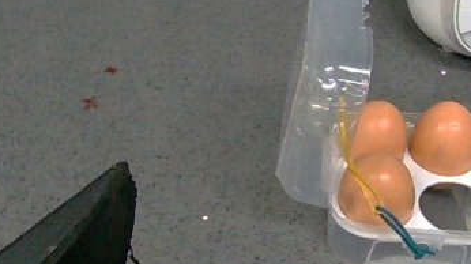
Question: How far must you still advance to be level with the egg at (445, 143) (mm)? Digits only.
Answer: 174

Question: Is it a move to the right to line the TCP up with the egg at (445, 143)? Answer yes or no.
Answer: yes

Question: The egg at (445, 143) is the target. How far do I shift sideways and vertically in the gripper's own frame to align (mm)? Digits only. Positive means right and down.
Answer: [72, 125]

